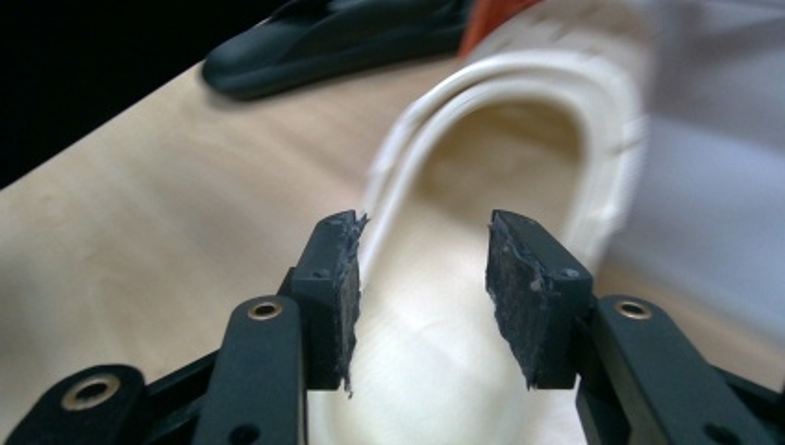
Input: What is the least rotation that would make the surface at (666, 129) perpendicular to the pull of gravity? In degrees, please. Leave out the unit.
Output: 0
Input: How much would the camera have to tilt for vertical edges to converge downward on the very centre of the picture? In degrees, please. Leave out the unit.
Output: 38
